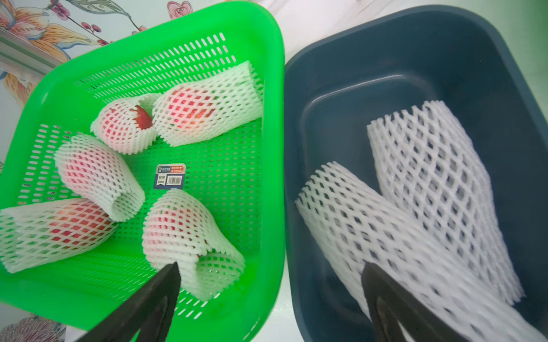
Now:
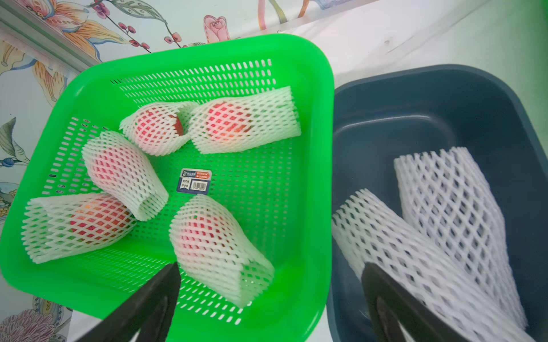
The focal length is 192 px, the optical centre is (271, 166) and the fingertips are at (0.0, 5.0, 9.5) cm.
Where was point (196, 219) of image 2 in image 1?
[161, 213]
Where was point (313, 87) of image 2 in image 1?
[264, 56]
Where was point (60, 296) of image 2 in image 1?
[40, 306]
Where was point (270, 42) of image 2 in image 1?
[217, 14]
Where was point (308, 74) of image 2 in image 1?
[261, 43]
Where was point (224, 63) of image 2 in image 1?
[177, 45]
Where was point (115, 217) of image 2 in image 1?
[93, 220]
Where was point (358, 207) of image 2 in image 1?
[323, 181]
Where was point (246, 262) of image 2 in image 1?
[203, 253]
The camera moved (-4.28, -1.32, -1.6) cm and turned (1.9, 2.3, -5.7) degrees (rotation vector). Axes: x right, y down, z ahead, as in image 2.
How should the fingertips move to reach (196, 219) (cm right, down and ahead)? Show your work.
Match in image 1: (161, 213)
Lens distortion: small
Corrected for the turn = (161, 213) rotated by (-1.9, -2.3, 5.7) degrees = (145, 209)
Shift in x = 145 - 196 = -51 px
Pixels from centre = 145 - 271 = -126 px
Depth = (focal length * move right - pixels from centre * move ahead) / shift = (192 * (-4.28) - (-126) * (-1.6)) / (-51) = (-821.76 - 201.6) / (-51) = -1023.36 / (-51) = 20.1 cm
Right of the camera: about -7.9 cm
Down from the camera: about 5.2 cm
From the fingertips = (right, down, depth) - fingertips = (-7.9, 5.2, 20.1) - (0.0, 5.0, 9.5) = (-7.9, 0.2, 10.6) cm
If I closed now, would that point be between the fingertips? no
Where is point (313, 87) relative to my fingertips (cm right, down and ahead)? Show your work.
Match in image 1: (264, 56)
Lens distortion: small
Corrected for the turn = (264, 56) rotated by (-1.9, -2.3, 5.7) degrees = (267, 64)
Shift in x = 267 - 313 = -46 px
Pixels from centre = 267 - 271 = -4 px
Depth = (focal length * move right - pixels from centre * move ahead) / shift = (192 * (-4.28) - (-4) * (-1.6)) / (-46) = (-821.76 - 6.4) / (-46) = -828.16 / (-46) = 18.0 cm
Right of the camera: about 3.9 cm
Down from the camera: about -6.9 cm
From the fingertips = (right, down, depth) - fingertips = (3.9, -6.9, 18.0) - (0.0, 5.0, 9.5) = (3.9, -11.9, 8.5) cm
If I closed now, would that point be between the fingertips? no
